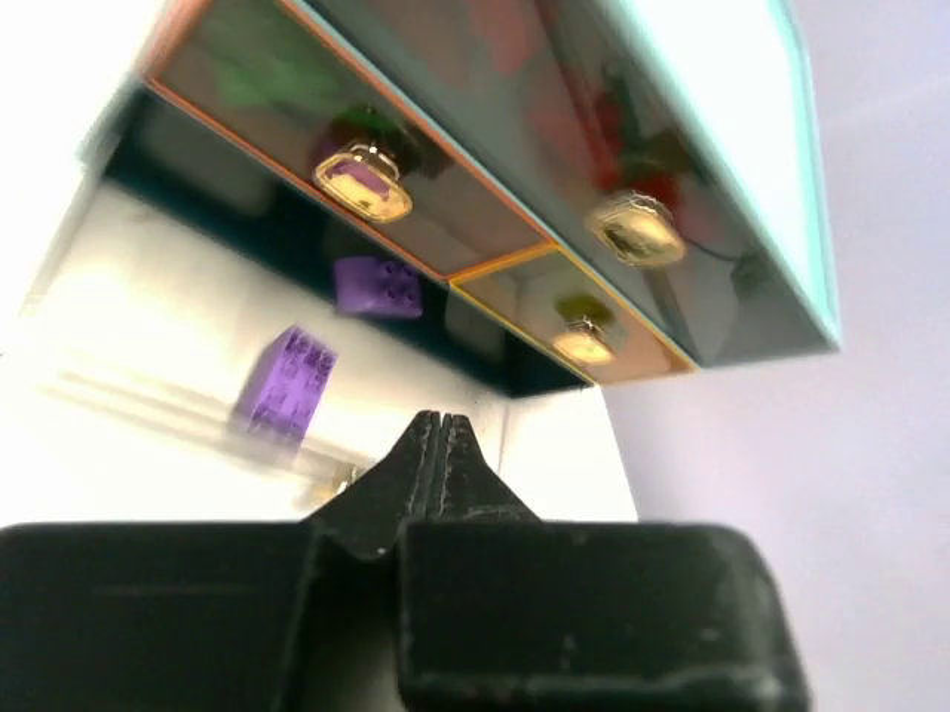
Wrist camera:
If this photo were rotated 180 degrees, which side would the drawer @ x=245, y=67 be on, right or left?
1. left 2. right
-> 2. right
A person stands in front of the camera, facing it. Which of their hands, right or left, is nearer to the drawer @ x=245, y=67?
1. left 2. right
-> 2. right
